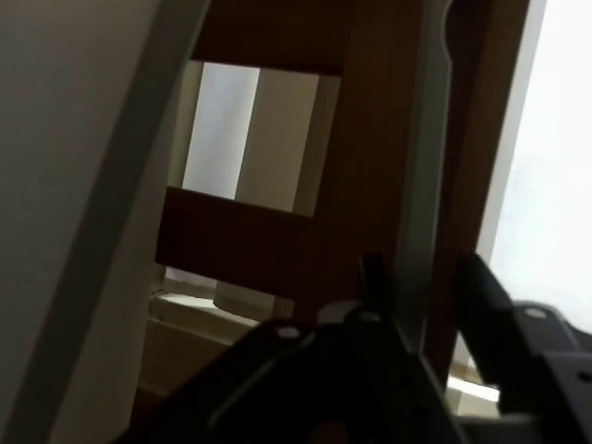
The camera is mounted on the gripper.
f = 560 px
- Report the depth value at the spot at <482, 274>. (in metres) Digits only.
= 0.148
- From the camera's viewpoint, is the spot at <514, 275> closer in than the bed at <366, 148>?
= No
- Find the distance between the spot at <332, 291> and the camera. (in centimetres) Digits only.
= 23.3
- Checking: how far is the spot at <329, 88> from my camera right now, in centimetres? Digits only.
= 26.2
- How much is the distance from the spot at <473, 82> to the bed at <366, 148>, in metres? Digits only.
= 0.054
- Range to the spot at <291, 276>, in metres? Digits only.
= 0.243
